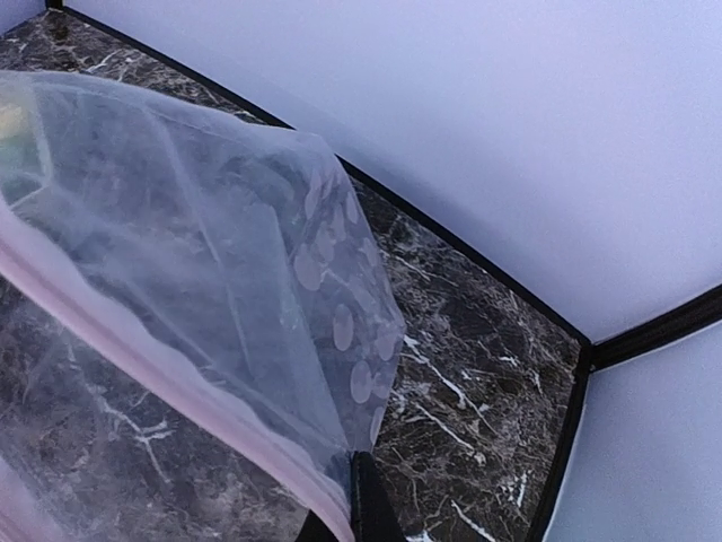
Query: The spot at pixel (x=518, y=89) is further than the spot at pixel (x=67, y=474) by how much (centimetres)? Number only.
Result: 8.7
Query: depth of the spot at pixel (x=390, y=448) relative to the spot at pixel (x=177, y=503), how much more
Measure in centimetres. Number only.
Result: 7.8
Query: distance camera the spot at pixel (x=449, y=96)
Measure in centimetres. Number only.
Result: 36.7
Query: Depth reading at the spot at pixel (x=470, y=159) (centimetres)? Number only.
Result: 41.0
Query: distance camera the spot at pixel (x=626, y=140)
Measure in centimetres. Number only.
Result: 29.5
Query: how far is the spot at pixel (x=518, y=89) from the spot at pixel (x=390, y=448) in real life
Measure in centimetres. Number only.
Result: 36.6
